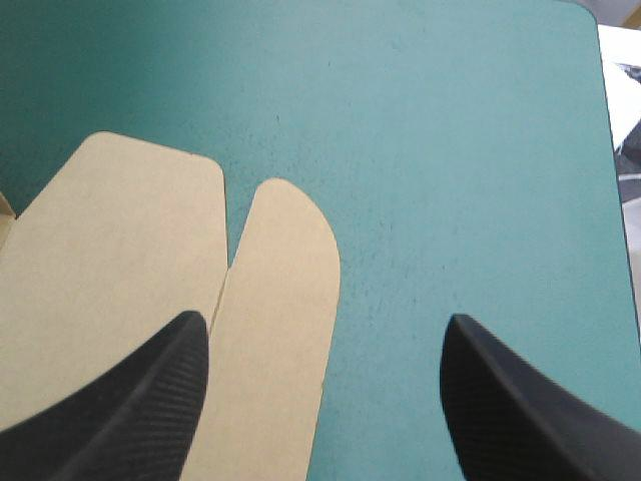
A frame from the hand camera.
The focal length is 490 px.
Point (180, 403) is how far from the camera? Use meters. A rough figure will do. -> 0.10
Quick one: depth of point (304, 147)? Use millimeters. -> 492
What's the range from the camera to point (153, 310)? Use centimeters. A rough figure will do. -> 42
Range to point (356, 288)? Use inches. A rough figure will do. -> 17
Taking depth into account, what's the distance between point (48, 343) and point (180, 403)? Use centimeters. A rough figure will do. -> 36
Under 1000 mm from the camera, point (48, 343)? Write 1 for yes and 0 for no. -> 1
